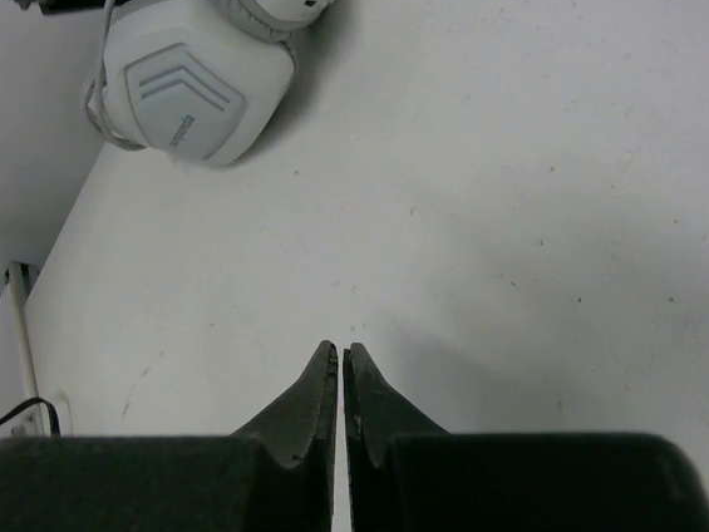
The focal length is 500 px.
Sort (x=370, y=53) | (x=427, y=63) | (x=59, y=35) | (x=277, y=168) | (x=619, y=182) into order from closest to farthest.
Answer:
(x=619, y=182) → (x=427, y=63) → (x=370, y=53) → (x=277, y=168) → (x=59, y=35)

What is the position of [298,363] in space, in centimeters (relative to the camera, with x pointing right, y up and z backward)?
(-2.8, -4.8, -24.1)

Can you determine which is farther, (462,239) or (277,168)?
(277,168)

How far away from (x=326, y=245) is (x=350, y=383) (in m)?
0.145

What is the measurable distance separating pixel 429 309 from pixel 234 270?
0.139 meters

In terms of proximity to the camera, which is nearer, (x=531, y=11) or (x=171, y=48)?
(x=531, y=11)

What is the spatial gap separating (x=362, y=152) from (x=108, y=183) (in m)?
0.310

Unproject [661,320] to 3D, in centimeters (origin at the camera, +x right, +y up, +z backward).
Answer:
(9.2, -1.6, -14.8)

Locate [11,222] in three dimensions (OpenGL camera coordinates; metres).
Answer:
(-0.401, 0.051, -0.567)

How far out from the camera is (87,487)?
3.1 centimetres

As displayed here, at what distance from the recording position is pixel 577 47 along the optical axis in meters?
0.186

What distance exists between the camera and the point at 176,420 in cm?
29.5

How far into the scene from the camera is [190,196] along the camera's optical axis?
349mm

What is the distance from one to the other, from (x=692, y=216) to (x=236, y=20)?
208 mm

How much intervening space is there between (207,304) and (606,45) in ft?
0.797

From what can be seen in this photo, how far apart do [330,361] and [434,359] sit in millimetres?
78

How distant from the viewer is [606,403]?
5.96 inches

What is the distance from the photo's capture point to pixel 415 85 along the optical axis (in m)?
0.235

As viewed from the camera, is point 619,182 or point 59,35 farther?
point 59,35

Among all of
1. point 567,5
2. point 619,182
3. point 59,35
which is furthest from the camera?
point 59,35

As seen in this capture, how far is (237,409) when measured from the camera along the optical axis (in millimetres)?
261

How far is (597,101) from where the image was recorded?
177 mm

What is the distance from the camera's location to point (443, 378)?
0.619 ft
